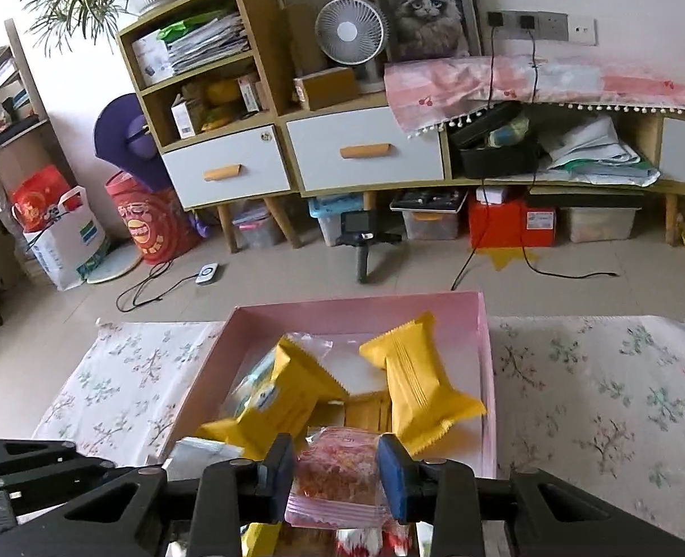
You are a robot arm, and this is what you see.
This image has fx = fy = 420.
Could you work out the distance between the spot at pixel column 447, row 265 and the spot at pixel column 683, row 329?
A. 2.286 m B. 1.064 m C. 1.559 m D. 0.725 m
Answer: D
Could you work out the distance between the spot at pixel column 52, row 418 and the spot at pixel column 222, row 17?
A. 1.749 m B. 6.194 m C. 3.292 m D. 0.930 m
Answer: D
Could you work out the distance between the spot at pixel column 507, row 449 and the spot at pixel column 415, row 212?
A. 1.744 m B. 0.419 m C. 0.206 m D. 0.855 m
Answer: D
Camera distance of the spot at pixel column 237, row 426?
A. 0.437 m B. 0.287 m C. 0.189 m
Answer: B
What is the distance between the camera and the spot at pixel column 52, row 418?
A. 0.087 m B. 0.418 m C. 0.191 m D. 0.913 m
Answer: B
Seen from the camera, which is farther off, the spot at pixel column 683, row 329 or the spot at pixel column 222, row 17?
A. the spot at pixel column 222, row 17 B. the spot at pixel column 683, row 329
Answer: A
